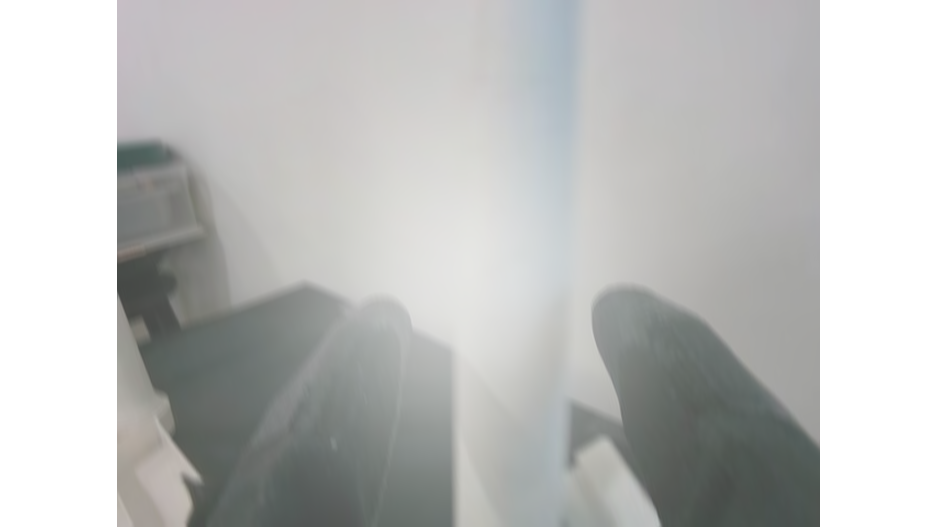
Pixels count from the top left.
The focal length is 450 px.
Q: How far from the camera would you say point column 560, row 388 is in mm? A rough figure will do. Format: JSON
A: {"result_mm": 101}
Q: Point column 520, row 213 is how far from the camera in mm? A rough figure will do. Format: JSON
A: {"result_mm": 86}
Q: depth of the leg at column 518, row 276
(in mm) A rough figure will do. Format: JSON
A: {"result_mm": 90}
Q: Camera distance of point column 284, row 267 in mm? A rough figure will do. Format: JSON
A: {"result_mm": 895}
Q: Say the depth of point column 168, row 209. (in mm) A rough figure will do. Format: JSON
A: {"result_mm": 948}
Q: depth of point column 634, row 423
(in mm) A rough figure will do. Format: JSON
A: {"result_mm": 80}
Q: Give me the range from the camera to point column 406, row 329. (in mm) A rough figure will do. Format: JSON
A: {"result_mm": 104}
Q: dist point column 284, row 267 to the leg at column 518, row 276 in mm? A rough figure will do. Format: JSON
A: {"result_mm": 893}
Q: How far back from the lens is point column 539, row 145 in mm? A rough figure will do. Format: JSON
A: {"result_mm": 98}
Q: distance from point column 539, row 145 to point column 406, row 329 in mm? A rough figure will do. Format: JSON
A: {"result_mm": 51}
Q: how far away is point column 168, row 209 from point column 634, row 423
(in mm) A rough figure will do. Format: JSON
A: {"result_mm": 1113}
